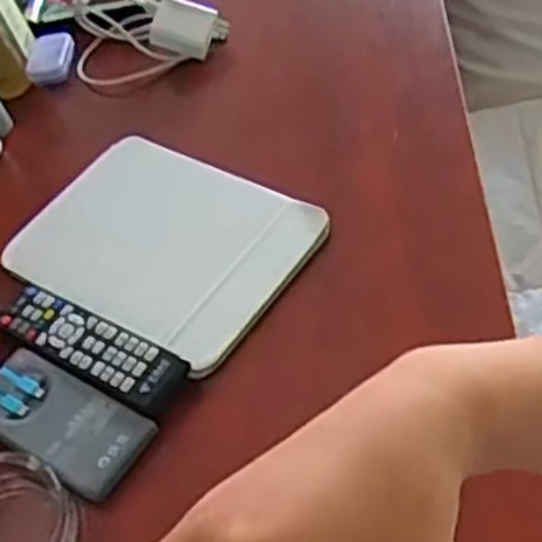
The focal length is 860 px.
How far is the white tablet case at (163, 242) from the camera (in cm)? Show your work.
Endpoints: (69, 184), (275, 300)
True span ≈ 20.2 cm
Span in pixels = √((275 - 69)² + (300 - 184)²) = 236 px
Distance from the camera = focal length · true span / span in pixels = 860 · 20.2 / 236 = 73.6 cm
